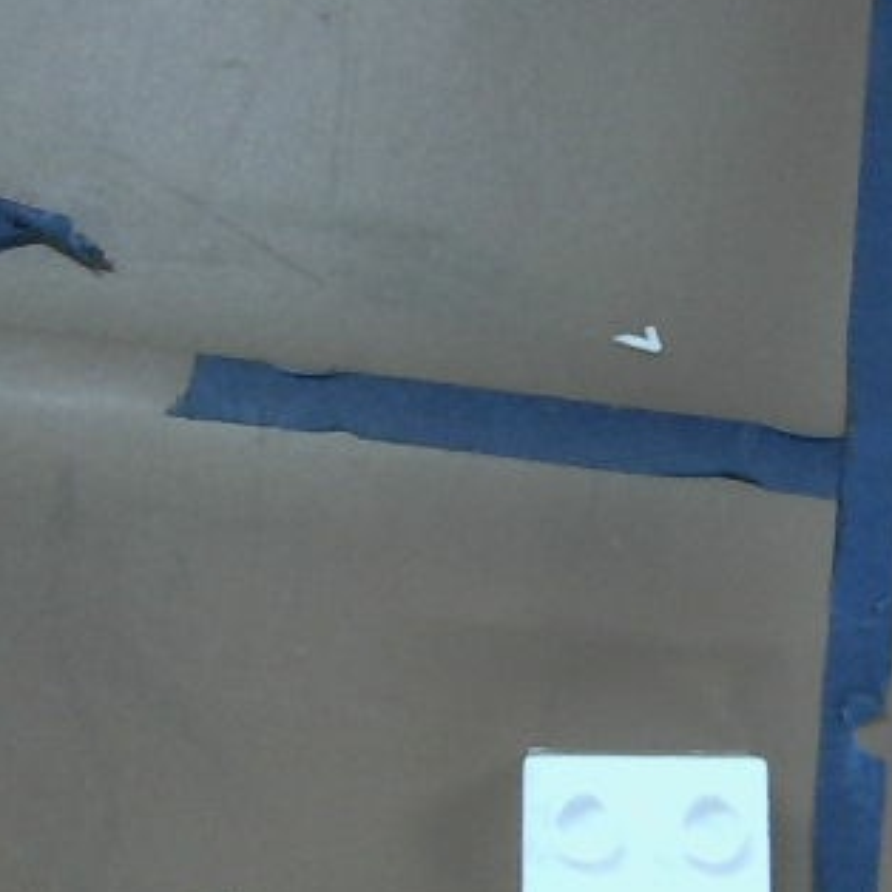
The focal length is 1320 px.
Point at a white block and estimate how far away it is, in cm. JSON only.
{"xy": [643, 850], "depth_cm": 16.7}
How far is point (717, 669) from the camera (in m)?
0.19
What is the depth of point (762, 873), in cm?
16.8
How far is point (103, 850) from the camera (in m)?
0.19
